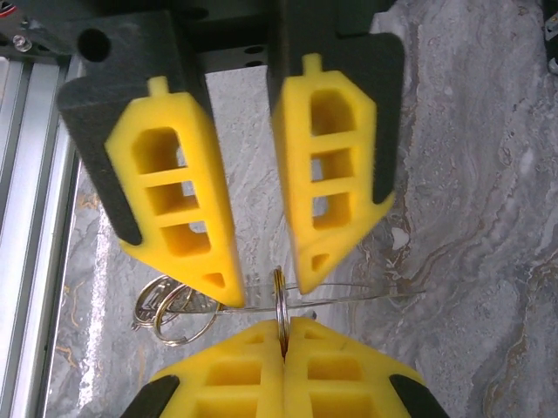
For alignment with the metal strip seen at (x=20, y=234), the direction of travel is left.
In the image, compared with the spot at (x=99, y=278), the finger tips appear lower.
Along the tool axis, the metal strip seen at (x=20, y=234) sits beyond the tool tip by 171 mm.
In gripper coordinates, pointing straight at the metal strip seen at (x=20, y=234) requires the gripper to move down.
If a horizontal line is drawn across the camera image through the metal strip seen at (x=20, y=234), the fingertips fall below it.
